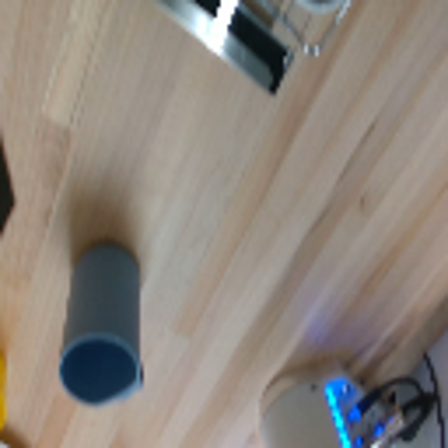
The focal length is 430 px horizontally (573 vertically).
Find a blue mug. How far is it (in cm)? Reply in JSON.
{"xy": [103, 323], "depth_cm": 41.9}
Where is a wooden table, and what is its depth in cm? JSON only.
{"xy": [264, 229], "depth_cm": 50.1}
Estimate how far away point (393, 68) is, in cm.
42.9
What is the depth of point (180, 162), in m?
0.45
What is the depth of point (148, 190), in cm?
45.7
